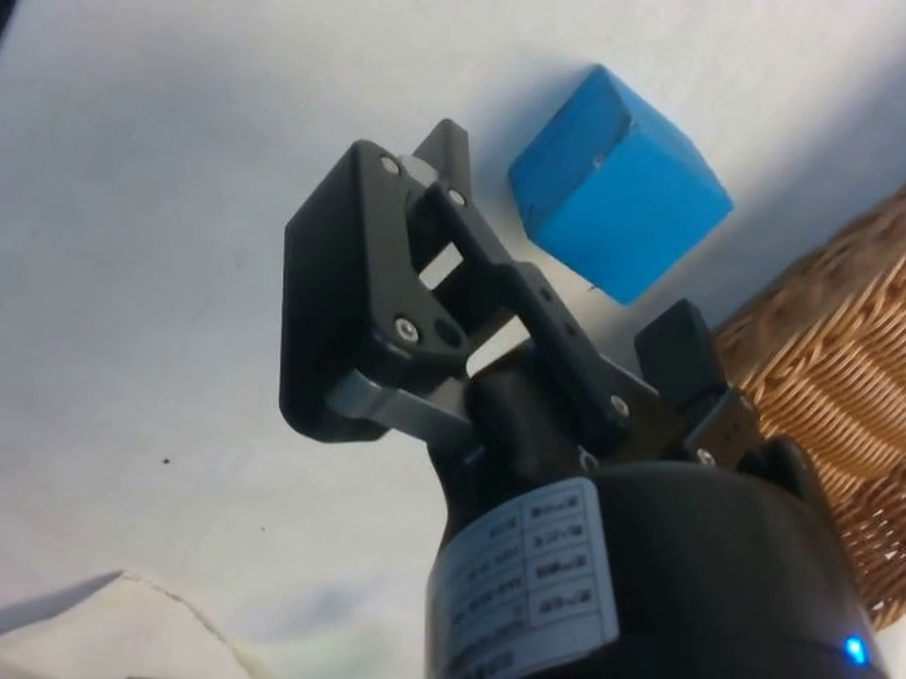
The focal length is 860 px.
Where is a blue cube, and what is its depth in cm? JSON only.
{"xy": [620, 184], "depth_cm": 27.4}
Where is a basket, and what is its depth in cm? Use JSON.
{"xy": [835, 410], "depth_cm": 39.7}
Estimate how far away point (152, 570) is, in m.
0.449
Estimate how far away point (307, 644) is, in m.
0.489
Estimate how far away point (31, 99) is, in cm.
29.0
